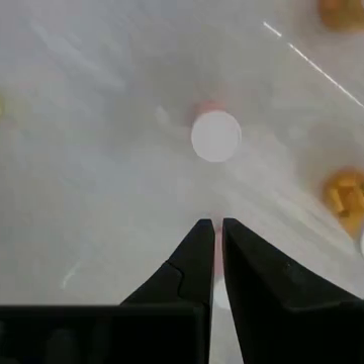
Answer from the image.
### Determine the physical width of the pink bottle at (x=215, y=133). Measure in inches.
1.0 inches

